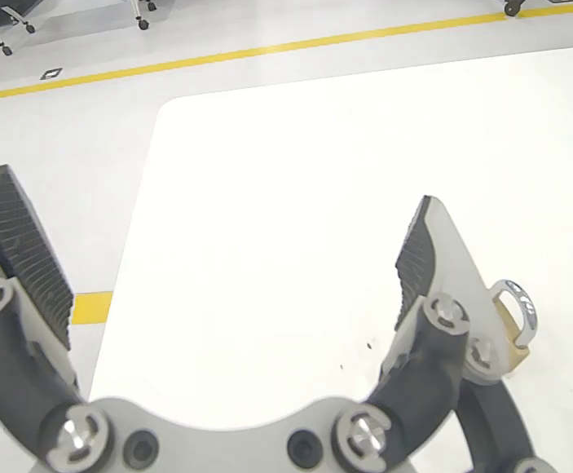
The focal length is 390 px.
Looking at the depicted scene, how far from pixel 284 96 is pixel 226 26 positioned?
2.15m

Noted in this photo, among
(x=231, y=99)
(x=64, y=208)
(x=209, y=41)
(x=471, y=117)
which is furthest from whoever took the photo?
(x=209, y=41)

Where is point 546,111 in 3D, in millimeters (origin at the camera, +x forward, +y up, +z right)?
(443, 138, 287)

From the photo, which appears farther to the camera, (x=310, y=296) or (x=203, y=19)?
(x=203, y=19)

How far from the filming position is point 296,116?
1.545 feet

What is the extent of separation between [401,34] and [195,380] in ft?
7.08

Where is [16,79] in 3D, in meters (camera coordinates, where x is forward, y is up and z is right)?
(2.137, 0.979, -1.707)

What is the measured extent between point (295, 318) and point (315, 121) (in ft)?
0.82

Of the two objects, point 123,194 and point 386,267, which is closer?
point 386,267

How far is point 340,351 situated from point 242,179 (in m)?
0.20

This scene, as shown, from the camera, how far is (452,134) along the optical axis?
432 millimetres

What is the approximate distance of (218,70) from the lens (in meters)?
1.94

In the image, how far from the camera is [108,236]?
51.78 inches

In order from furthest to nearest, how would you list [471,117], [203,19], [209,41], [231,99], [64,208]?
[203,19] → [209,41] → [64,208] → [231,99] → [471,117]

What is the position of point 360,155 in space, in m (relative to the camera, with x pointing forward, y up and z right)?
(0.421, 0.087, 0.079)

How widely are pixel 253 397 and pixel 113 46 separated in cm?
262.9

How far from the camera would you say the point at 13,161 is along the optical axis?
1.61m

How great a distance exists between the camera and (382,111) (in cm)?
46.7

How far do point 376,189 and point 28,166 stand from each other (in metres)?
1.75

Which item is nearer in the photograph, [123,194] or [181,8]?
[123,194]

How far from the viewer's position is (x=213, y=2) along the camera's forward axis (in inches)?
101.33

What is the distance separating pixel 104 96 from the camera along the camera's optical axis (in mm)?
1888

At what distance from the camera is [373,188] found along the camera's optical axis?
1.283 feet
